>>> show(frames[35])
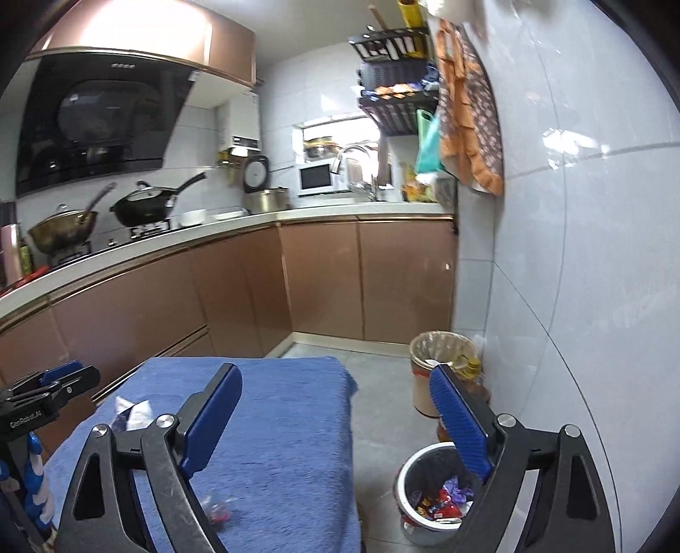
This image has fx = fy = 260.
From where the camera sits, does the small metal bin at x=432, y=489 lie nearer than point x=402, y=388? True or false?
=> true
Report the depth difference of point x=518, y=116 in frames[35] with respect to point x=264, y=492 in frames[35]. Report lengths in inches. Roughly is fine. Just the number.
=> 4
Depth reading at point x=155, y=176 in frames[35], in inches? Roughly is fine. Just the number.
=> 43
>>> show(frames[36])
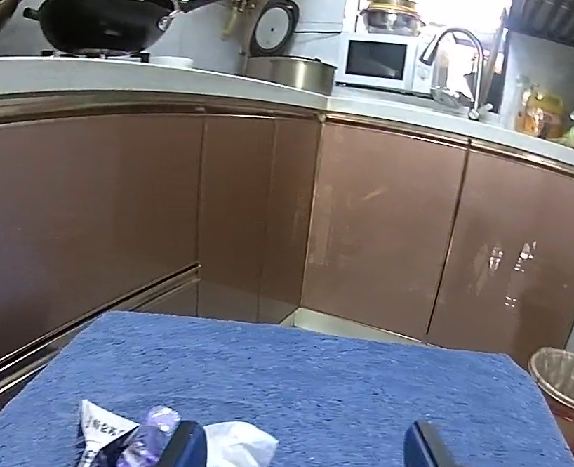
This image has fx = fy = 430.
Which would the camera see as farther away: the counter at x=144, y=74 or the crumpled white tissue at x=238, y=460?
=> counter
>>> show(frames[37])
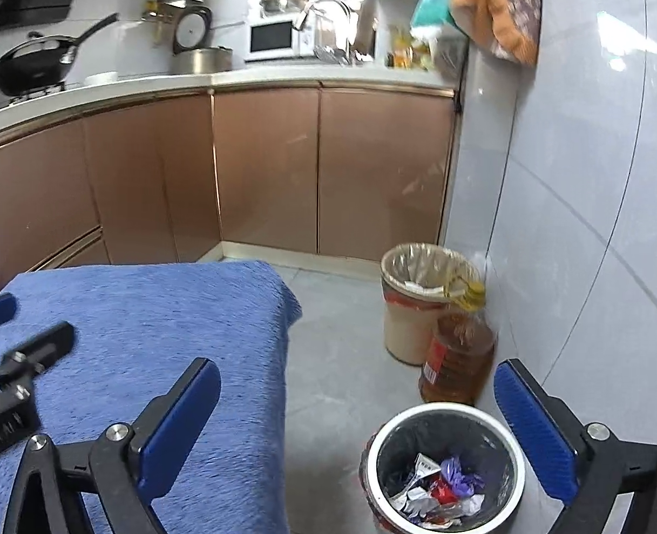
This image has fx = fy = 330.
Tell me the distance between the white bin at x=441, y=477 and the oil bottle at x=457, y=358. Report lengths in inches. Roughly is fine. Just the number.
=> 11
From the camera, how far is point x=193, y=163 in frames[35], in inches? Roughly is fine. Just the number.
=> 52
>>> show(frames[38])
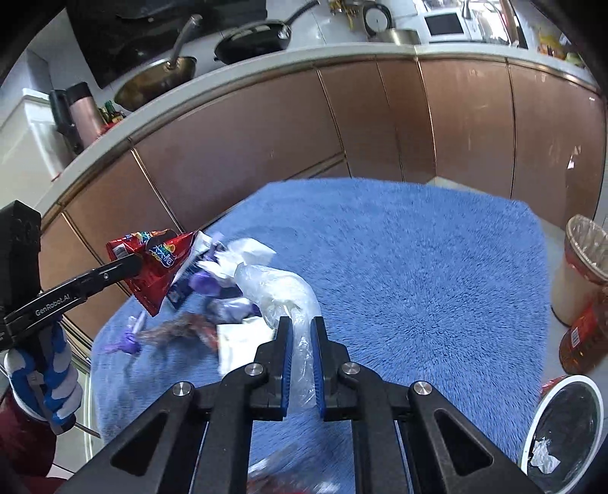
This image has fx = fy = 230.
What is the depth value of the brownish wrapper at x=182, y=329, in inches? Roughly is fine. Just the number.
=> 10
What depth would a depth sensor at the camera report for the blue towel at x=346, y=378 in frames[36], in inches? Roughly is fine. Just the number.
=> 18
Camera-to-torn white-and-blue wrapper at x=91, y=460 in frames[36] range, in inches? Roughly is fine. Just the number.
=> 10
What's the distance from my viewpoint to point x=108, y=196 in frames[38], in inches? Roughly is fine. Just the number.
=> 17
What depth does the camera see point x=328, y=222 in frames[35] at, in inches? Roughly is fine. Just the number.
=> 50
